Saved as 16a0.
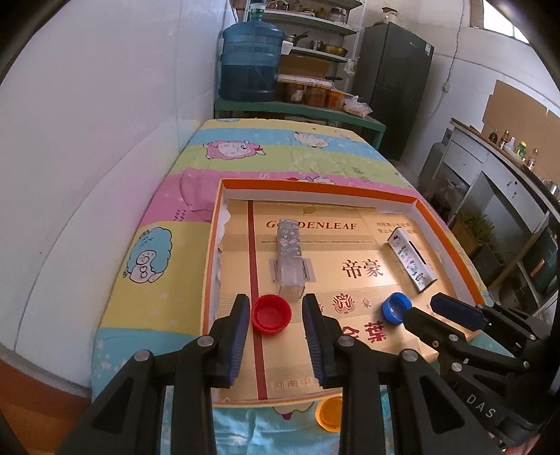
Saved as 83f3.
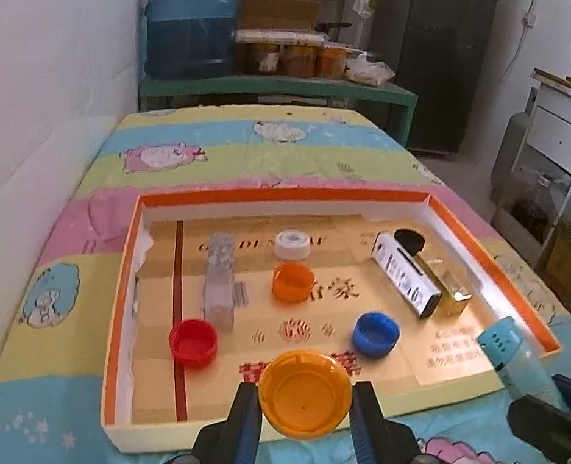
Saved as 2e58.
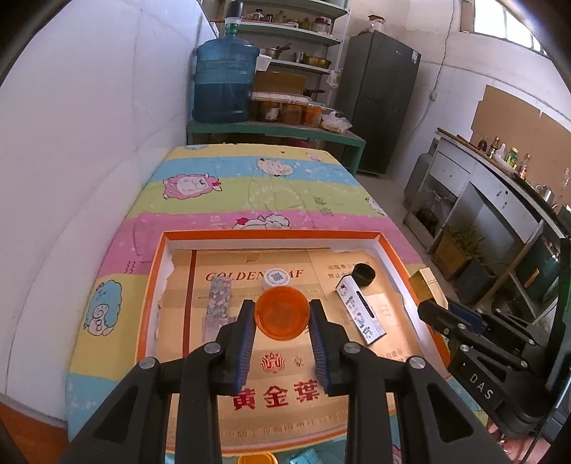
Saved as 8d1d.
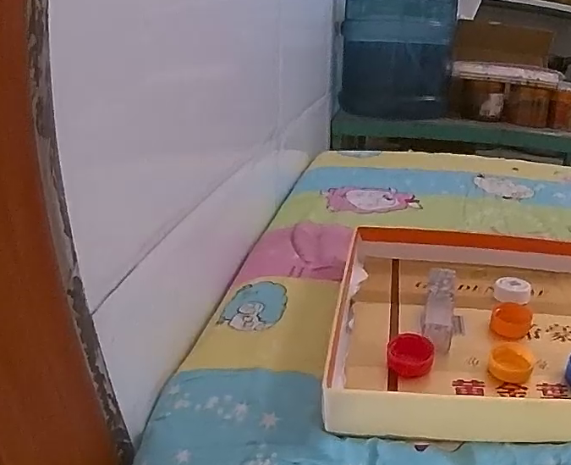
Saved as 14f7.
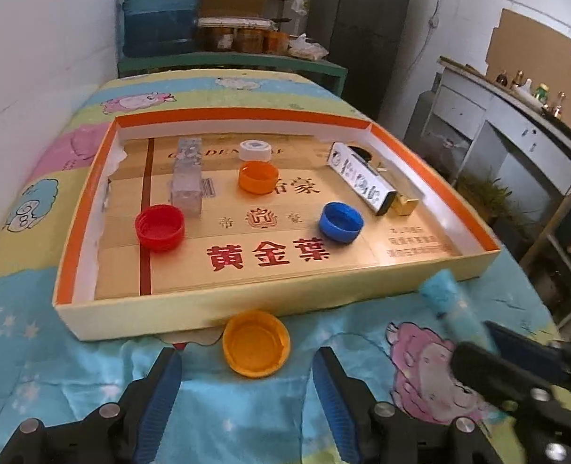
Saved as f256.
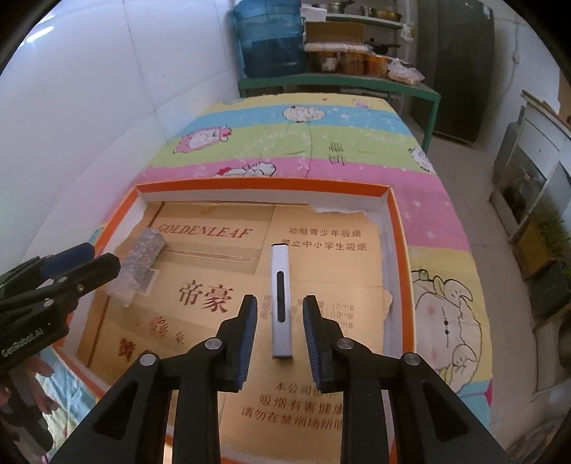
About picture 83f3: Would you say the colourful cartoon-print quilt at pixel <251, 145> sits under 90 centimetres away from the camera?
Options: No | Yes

Yes

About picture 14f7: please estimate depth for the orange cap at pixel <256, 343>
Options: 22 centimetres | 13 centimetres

13 centimetres

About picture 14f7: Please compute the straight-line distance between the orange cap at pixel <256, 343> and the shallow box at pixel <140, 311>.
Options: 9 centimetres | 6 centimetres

6 centimetres

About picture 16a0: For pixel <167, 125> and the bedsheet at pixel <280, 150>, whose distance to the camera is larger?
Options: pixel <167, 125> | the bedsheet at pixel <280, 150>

the bedsheet at pixel <280, 150>

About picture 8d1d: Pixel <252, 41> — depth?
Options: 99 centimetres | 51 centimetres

51 centimetres

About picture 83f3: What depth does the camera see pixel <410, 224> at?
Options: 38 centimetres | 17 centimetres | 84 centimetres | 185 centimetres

38 centimetres

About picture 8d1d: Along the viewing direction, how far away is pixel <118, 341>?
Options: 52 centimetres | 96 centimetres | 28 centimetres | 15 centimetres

28 centimetres

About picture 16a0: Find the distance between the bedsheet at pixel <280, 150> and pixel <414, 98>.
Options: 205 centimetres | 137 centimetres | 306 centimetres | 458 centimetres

205 centimetres

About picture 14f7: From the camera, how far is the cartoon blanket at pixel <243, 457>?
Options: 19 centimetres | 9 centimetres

9 centimetres

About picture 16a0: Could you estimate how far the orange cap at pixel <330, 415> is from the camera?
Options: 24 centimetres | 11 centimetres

11 centimetres

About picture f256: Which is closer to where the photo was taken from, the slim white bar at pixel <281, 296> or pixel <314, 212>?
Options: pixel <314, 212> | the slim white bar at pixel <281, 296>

the slim white bar at pixel <281, 296>

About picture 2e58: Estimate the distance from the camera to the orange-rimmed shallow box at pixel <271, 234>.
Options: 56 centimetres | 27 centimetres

27 centimetres

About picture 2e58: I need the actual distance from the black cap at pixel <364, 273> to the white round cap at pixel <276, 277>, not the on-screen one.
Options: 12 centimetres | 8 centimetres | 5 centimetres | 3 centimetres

12 centimetres

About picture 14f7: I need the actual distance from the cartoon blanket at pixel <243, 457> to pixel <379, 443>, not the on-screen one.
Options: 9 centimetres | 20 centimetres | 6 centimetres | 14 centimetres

6 centimetres

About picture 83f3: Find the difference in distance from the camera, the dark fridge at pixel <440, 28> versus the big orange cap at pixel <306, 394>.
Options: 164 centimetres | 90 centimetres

164 centimetres

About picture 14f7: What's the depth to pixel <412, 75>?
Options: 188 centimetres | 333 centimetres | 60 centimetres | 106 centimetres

188 centimetres

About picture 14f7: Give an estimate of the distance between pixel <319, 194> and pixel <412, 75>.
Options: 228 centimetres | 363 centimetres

228 centimetres

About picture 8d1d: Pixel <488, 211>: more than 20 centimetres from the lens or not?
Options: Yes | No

Yes

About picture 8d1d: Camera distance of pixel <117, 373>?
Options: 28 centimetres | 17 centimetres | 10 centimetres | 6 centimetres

28 centimetres

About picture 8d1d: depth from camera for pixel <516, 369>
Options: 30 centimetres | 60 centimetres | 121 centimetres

30 centimetres

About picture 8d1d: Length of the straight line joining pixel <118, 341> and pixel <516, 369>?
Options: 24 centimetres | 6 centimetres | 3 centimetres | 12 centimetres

24 centimetres

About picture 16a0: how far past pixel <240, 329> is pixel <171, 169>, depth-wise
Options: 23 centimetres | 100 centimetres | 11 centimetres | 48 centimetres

23 centimetres

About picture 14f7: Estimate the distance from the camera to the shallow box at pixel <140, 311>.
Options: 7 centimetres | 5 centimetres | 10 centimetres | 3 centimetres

10 centimetres

